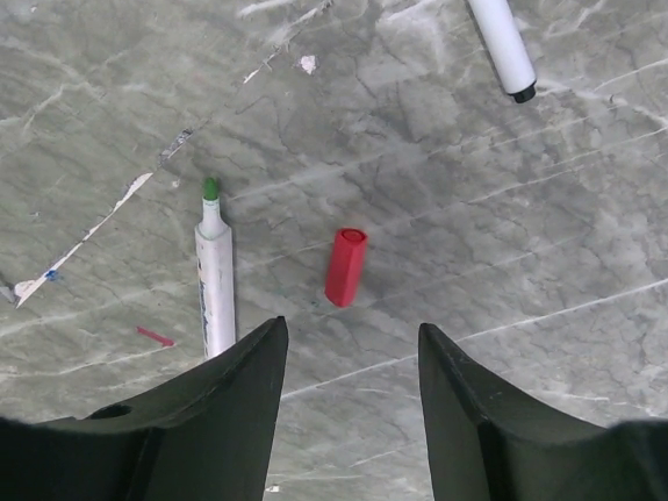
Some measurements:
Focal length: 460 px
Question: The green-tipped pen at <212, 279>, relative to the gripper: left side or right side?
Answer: Left

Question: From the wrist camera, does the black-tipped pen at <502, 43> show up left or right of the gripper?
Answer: Right

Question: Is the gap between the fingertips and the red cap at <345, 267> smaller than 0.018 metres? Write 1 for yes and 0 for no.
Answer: 0

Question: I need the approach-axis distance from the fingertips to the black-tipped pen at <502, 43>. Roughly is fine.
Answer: 0.06 metres

